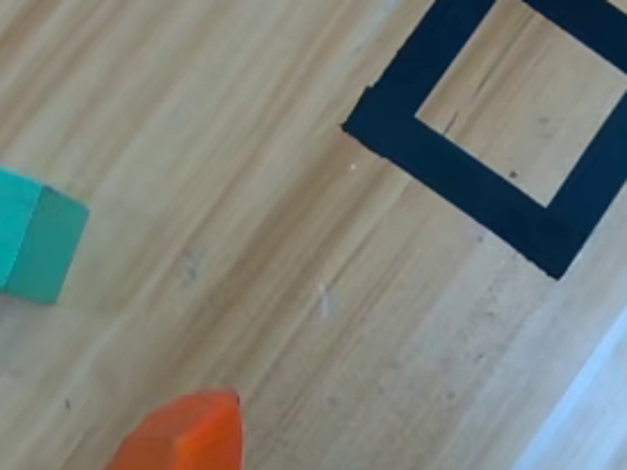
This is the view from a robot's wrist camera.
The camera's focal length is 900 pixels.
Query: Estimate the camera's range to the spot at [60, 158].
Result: 37.5 centimetres.
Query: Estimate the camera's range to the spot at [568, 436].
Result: 32.4 centimetres.
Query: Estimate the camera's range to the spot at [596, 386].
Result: 32.6 centimetres.
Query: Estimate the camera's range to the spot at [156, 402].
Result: 35.0 centimetres.
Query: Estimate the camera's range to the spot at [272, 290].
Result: 35.2 centimetres.
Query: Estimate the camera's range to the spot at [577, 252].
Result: 33.7 centimetres.
